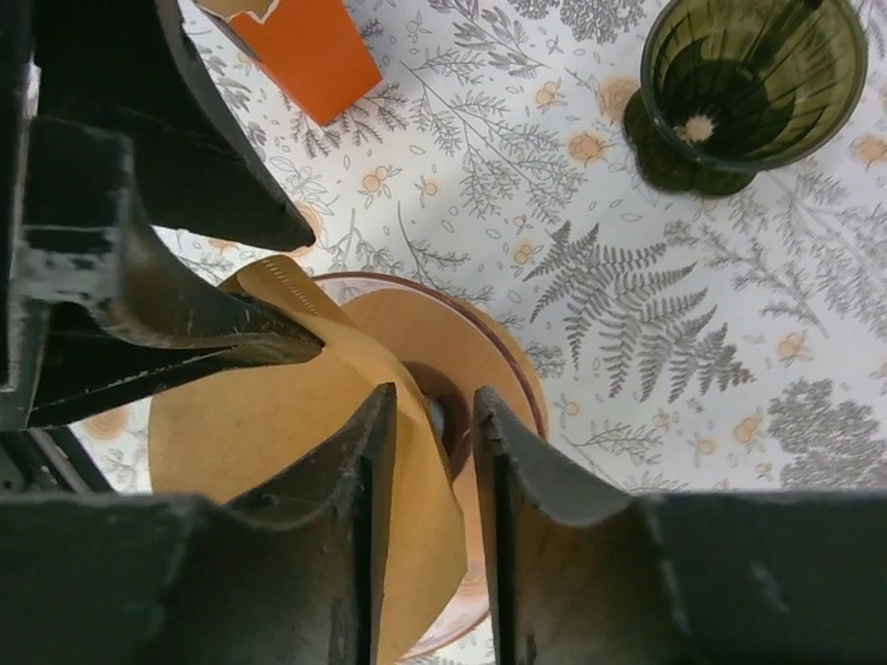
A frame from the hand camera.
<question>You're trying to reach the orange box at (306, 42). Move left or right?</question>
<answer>Left, that's it.</answer>
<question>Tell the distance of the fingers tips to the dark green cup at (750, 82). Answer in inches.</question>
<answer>The gap is 12 inches.</answer>
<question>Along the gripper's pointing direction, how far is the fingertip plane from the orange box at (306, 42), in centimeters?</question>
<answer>24 centimeters.</answer>
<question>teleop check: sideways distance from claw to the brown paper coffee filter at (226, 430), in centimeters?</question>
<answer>Best guess: 7 centimeters left.</answer>
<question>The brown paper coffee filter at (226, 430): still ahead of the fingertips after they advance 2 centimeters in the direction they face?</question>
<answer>Nope.</answer>
